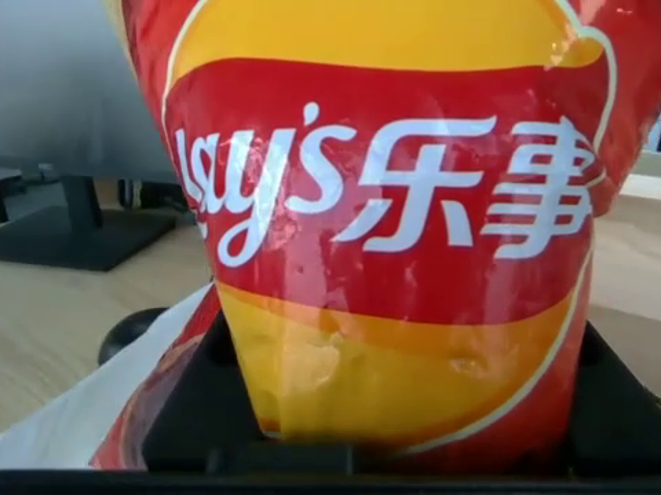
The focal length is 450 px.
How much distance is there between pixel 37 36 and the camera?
49.8 cm

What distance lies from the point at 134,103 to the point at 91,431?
1.227 feet

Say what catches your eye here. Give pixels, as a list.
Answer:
- chip bag (400, 234)

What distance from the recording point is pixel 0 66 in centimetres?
51.8

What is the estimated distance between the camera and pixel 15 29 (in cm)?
50.4

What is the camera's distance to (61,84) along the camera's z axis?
0.500 metres

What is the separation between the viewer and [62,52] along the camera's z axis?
19.40 inches

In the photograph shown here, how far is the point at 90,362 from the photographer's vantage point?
393 mm

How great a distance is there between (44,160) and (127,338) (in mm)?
296

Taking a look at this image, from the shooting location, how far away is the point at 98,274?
0.509 m

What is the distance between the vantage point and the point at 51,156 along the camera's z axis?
1.705 ft

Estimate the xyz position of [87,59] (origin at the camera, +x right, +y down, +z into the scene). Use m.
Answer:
(-0.254, -0.197, 0.486)

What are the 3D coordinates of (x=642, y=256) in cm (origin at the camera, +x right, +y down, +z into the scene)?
(28.4, 0.8, 39.3)

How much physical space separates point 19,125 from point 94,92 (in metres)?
0.107

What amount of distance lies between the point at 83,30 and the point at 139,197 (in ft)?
0.828
